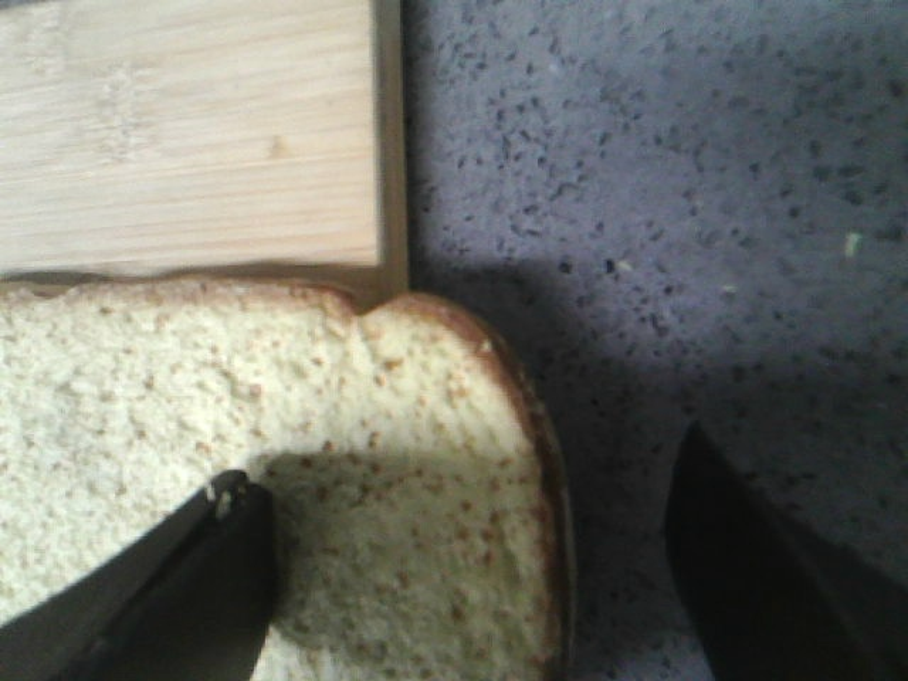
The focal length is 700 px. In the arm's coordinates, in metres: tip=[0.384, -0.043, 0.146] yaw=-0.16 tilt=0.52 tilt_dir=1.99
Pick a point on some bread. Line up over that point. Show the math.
Bread: at (395, 436)
Spot straight below the gripper: (467, 515)
Error right in the picture ~ -0.011 m
Error up in the picture ~ 0.013 m
Picture right, in the arm's axes = (cos(yaw), sin(yaw)) = (cos(-0.16), sin(-0.16)) = (0.987, -0.159)
Picture up, in the arm's axes = (-sin(yaw), cos(yaw)) = (0.159, 0.987)
Move = error right * picture right + error up * picture up = -0.011 * (0.987, -0.159) + 0.013 * (0.159, 0.987) = (-0.009, 0.015) m
New position = tip + move = (0.384, -0.043) + (-0.009, 0.015) = (0.375, -0.028) m
Distance to move = sqrt((-0.009)**2 + 0.015**2) = 0.017 m
Lined up before the move (within 0.02 m)? 0.017 < 0.02, so yes
